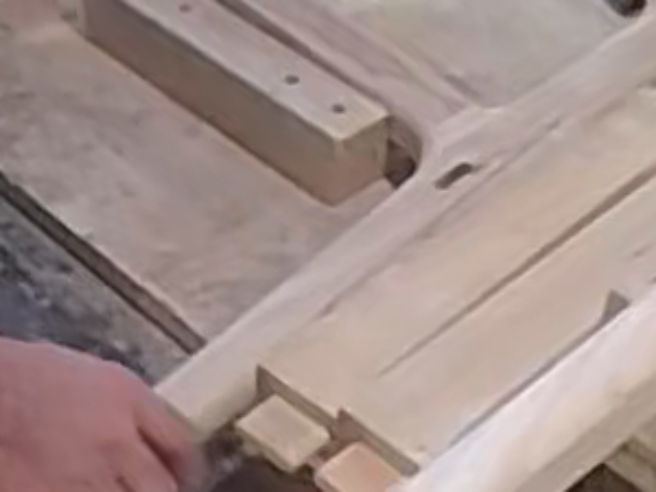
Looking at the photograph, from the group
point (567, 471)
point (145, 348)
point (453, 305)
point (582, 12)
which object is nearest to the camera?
point (567, 471)

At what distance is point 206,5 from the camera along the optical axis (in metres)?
1.007

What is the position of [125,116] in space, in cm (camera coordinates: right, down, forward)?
(-13.7, -8.7, 101.2)

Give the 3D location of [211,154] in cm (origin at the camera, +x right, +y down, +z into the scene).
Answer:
(-7.8, -6.1, 99.9)

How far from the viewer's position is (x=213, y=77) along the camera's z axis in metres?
0.997

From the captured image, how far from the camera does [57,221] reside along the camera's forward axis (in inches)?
37.61

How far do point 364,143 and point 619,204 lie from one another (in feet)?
0.650

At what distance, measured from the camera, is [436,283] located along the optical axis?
78.9 centimetres

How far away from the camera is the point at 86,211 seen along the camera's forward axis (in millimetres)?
965

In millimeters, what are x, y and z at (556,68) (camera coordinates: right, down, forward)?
(163, -127, 1068)

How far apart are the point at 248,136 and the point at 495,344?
1.081ft

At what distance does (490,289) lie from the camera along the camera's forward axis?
0.773m

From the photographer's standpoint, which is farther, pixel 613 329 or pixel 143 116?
pixel 143 116

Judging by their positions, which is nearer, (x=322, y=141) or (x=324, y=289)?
(x=324, y=289)

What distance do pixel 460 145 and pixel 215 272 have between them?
0.577 ft

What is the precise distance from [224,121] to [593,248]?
1.060 feet

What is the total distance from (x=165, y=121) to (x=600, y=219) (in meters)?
0.339

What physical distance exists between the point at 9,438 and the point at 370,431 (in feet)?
0.538

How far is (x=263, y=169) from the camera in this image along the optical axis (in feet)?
3.249

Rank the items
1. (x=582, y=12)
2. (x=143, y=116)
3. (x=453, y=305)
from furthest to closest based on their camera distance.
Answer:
(x=582, y=12), (x=143, y=116), (x=453, y=305)

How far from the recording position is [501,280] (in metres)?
0.773

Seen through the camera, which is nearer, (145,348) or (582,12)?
(145,348)

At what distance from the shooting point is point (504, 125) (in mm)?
964
